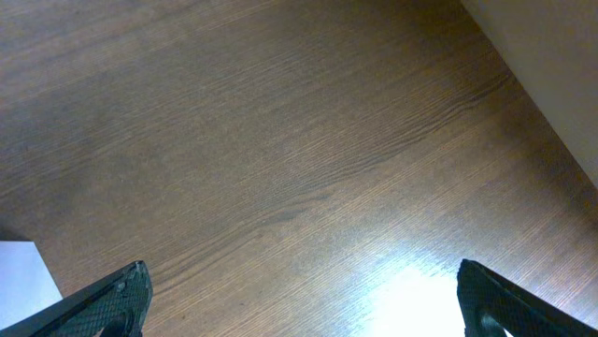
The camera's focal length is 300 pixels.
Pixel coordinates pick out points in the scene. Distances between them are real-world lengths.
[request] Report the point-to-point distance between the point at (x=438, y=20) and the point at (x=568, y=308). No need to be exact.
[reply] approx. 45 cm
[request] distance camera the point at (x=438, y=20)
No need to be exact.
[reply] approx. 49 cm
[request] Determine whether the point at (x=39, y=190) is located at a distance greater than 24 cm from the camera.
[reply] yes
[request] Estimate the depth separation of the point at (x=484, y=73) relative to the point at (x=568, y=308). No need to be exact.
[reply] approx. 8 cm
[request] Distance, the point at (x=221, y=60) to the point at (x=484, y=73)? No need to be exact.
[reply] approx. 40 cm
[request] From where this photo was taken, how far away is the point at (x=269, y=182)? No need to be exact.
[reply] approx. 38 cm
